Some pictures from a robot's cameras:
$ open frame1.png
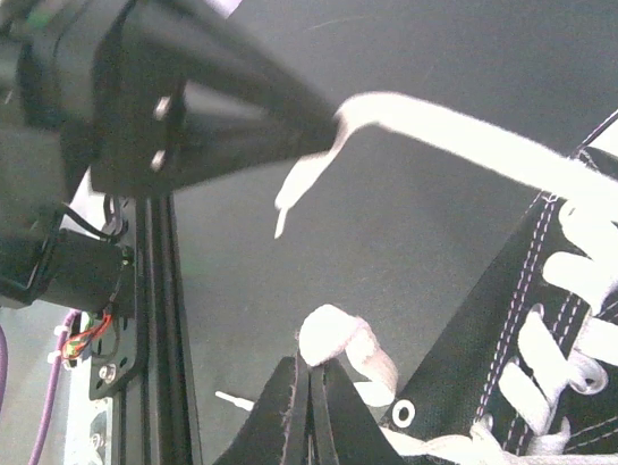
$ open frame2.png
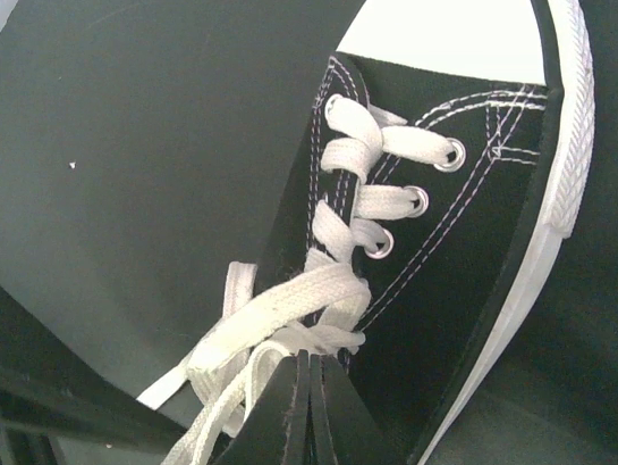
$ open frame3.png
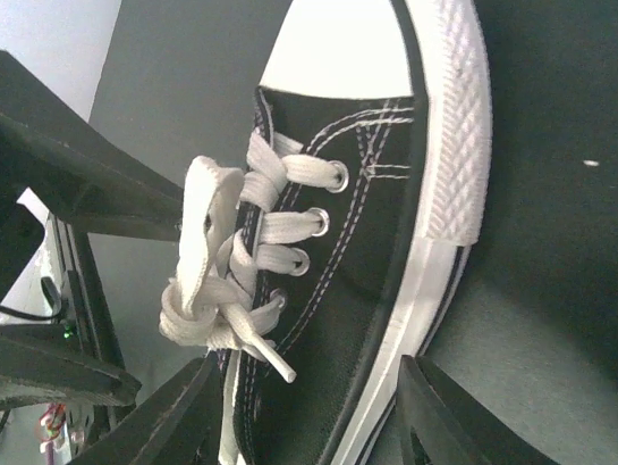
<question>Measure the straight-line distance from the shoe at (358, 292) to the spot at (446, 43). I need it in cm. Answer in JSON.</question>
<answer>{"estimate_cm": 7.1}</answer>
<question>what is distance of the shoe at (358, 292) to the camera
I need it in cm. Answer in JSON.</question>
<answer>{"estimate_cm": 12.8}</answer>
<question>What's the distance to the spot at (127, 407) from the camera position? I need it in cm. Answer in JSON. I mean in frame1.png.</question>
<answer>{"estimate_cm": 32.2}</answer>
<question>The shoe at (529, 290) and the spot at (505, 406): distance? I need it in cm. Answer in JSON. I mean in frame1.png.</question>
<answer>{"estimate_cm": 3.6}</answer>
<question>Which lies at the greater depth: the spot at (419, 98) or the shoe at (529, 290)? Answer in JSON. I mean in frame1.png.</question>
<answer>{"estimate": "spot at (419, 98)"}</answer>
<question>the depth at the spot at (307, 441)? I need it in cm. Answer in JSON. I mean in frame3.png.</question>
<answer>{"estimate_cm": 13.6}</answer>
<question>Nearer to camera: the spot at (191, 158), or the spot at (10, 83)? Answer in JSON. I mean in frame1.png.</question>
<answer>{"estimate": "spot at (10, 83)"}</answer>
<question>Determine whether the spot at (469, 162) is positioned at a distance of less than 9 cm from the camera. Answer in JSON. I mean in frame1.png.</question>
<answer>{"estimate": false}</answer>
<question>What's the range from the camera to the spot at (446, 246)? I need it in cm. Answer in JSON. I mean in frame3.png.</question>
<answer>{"estimate_cm": 12.1}</answer>
